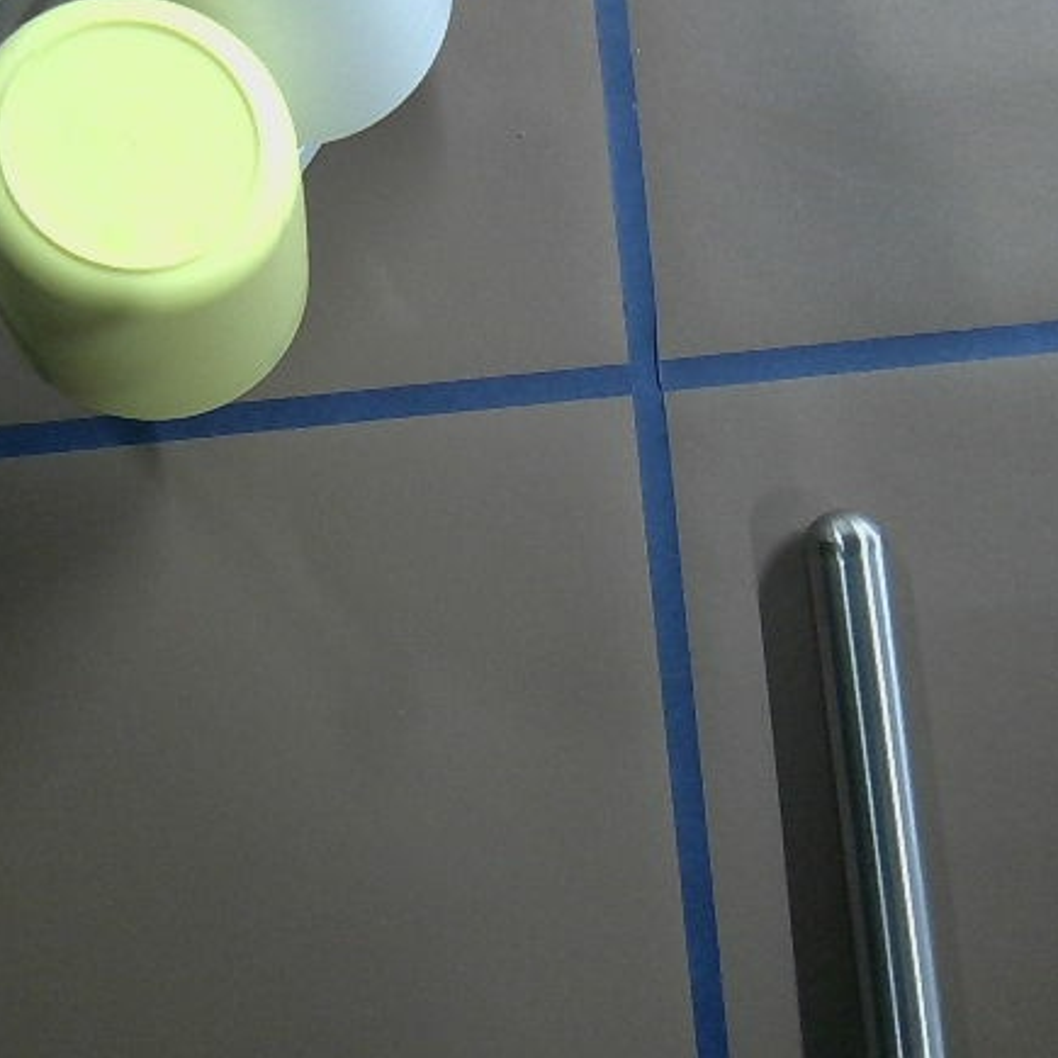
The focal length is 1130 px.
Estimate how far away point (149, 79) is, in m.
0.20
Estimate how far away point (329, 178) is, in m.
0.35
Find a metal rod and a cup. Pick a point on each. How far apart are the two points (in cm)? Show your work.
Metal rod: pixel (850, 575), depth ≈ 33.3 cm
Cup: pixel (132, 166), depth ≈ 19.4 cm
Difference in the image plane ≈ 19.0 cm
Depth difference = 33.3 − 19.4 = 13.9 cm
Distance = √(difference in the image plane² + depth difference²) = √(19.0² + 13.9²) = 23.5 cm
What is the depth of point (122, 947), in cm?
35.1
